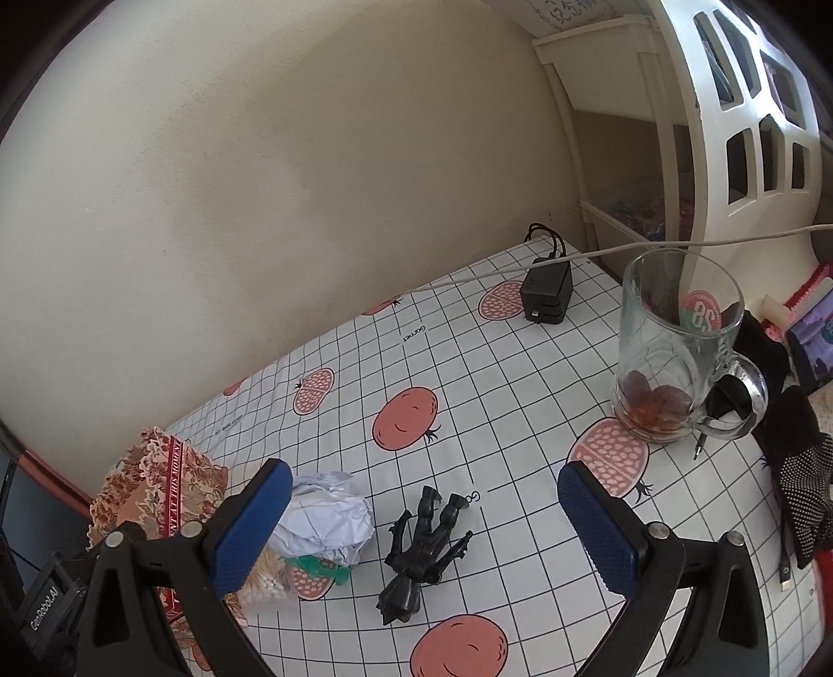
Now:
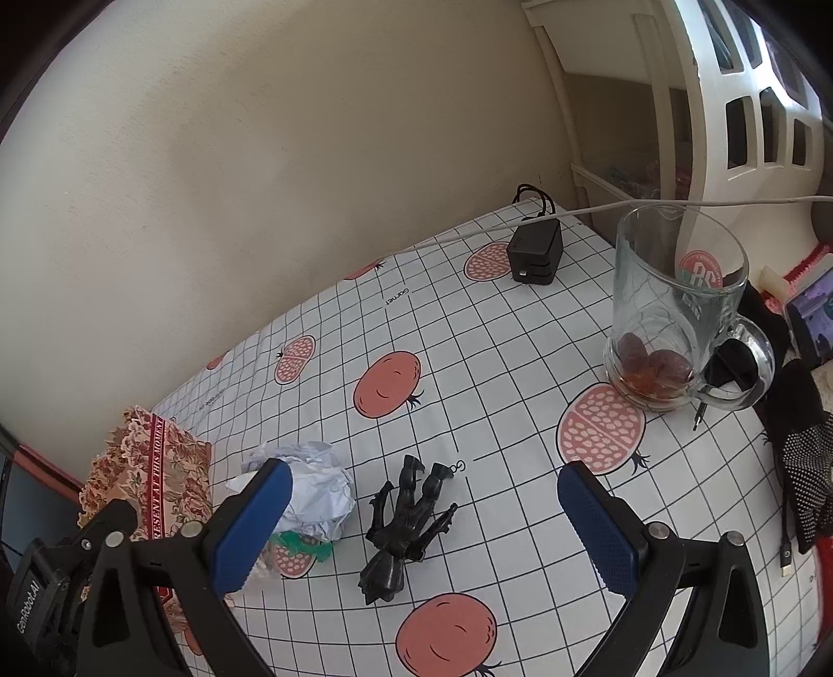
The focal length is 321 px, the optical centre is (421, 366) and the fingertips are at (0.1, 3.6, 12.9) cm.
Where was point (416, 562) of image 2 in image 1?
[433, 585]
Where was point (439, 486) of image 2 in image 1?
[455, 515]
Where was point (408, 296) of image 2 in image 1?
[425, 333]
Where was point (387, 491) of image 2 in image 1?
[406, 519]
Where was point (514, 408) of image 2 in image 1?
[526, 442]
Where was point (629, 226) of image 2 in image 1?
[634, 270]
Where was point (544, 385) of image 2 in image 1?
[554, 421]
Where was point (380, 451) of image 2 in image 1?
[398, 482]
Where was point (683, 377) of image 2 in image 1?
[684, 411]
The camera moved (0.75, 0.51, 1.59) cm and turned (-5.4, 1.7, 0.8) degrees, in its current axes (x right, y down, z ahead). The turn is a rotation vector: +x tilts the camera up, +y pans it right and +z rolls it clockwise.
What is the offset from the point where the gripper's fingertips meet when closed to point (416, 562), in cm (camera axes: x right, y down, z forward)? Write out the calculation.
Same point in image 1: (433, 585)
Lens distortion: too large to triangulate
Depth ≈ 19.2 cm
Right of the camera ≈ -0.3 cm
Down from the camera ≈ 13.5 cm
From the fingertips = (right, down, depth) − fingertips = (-0.3, 13.5, 19.2) − (0.1, 3.6, 12.9) = (-0.4, 9.9, 6.3) cm
Between the fingers? no
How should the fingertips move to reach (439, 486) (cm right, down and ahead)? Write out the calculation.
Same point in image 1: (455, 515)
Lens distortion: small
Corrected for the turn = (455, 515) rotated by (5.4, -1.7, -0.8) degrees = (446, 479)
Shift in x = 446 − 439 = 7 px, too small to triangulate
Depth ≈ 20.0 cm
Right of the camera ≈ 1.1 cm
Down from the camera ≈ 7.8 cm
From the fingertips = (right, down, depth) − fingertips = (1.1, 7.8, 20.0) − (0.1, 3.6, 12.9) = (1.0, 4.2, 7.1) cm
Between the fingers? no
